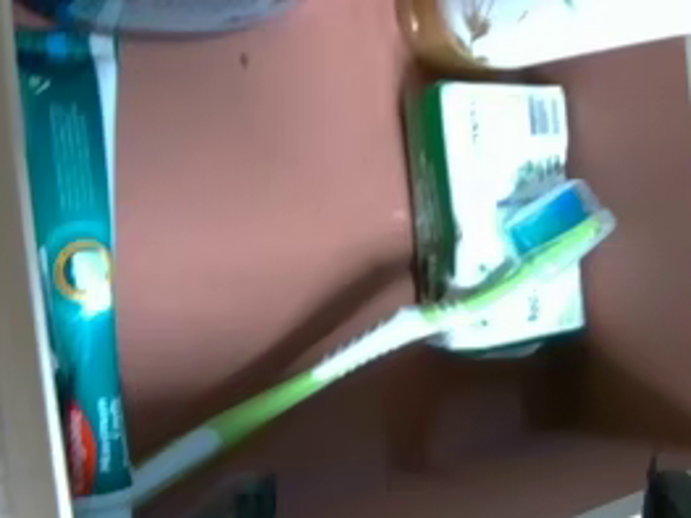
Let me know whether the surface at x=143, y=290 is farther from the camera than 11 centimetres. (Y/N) Y
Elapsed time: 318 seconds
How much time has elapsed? 318 seconds have elapsed.
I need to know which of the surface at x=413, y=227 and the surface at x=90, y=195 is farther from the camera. surface at x=413, y=227
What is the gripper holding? Nothing
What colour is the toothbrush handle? Green and white
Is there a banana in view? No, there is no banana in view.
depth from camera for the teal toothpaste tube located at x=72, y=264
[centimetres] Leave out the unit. 21.7
